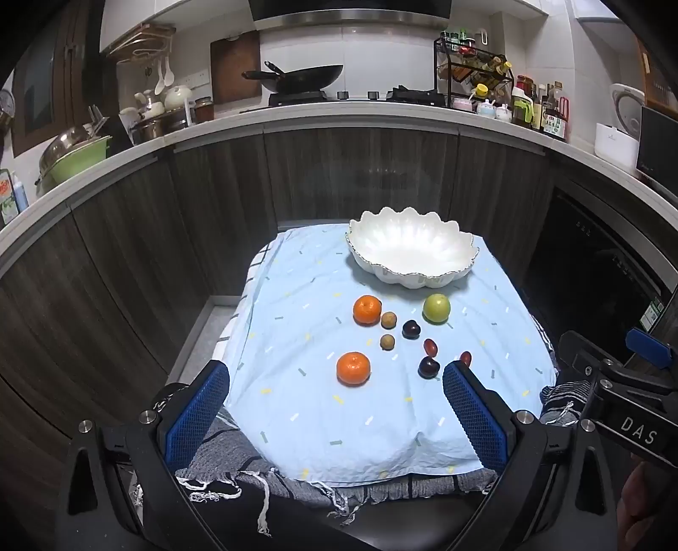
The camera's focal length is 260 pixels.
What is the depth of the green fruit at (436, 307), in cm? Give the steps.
Actual size ≈ 5.1 cm
Edge pixels: (431, 323), (441, 294)
Apparent size = √((441 − 431)² + (323 − 294)²) = 31 px
Depth = focal length × actual size ÷ apparent size = 260 × 5.1 ÷ 31 = 42.8 cm
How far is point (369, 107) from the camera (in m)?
0.586
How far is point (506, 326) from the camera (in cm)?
39.5
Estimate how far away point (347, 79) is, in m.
0.945
